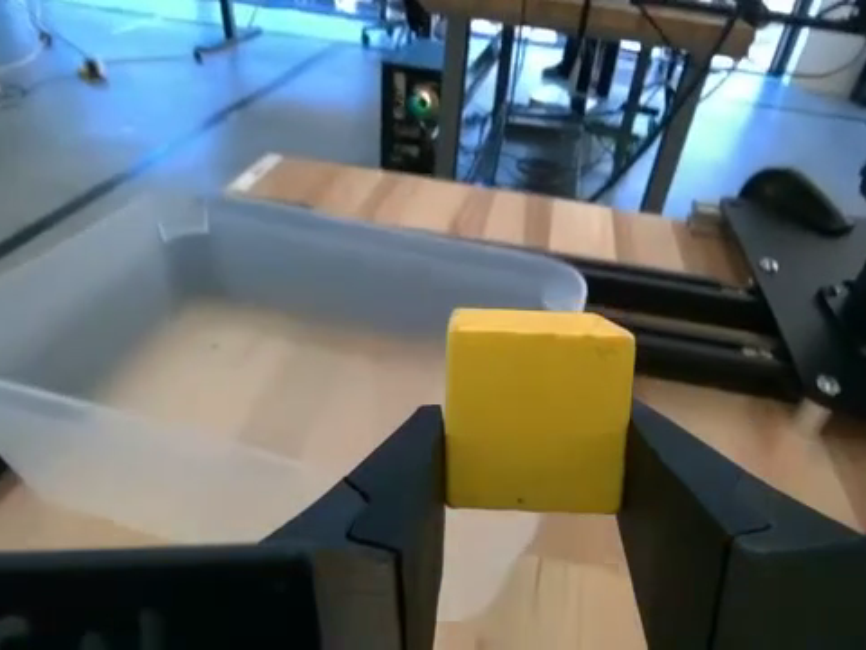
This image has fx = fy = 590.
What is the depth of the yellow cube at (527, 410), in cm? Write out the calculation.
Physical size ~ 2.9 cm
Opposite edges: (444, 407), (628, 414)
Size in pixels = sqrt((628 - 444)**2 + (414 - 407)**2) = 184 px
Distance from the camera = focal length * physical size / size in pixels = 590 * 2.9 / 184 = 9.3 cm
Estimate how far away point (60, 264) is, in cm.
21.0
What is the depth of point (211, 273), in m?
0.281
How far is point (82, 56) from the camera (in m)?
3.141
